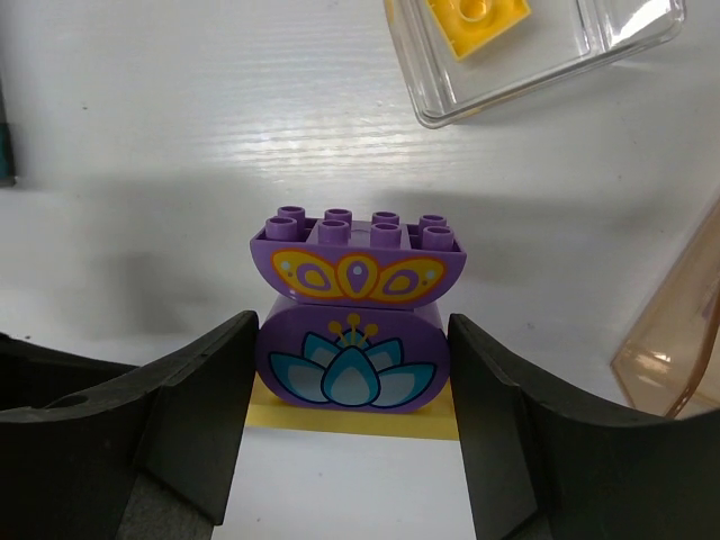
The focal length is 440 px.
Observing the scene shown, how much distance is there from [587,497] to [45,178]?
323mm

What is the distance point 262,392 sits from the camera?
15.0 cm

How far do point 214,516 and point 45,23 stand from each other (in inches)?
10.94

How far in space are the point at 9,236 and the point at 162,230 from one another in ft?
0.395

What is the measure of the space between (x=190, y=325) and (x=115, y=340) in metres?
0.062

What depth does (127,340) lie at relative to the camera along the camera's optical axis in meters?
0.287

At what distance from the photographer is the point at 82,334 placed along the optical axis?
0.969 feet

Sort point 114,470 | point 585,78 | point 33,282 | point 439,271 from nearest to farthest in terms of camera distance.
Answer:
1. point 114,470
2. point 439,271
3. point 585,78
4. point 33,282

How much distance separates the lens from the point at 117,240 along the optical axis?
0.268m

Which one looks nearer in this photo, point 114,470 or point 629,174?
point 114,470

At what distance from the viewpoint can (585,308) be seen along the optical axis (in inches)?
8.34

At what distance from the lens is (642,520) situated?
4.7 cm

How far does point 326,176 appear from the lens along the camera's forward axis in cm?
22.6

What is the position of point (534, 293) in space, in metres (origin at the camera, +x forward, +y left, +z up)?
(0.216, -0.081, -0.013)

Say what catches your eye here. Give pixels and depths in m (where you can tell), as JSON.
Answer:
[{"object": "yellow brick", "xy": [478, 23], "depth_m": 0.169}, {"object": "clear container", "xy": [540, 51]}, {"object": "thin yellow plate", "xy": [354, 420], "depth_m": 0.147}]

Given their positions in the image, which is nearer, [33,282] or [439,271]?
[439,271]

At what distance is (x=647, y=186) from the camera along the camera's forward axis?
0.631ft

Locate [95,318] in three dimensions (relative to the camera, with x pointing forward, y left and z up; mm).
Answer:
(289, 182, -34)
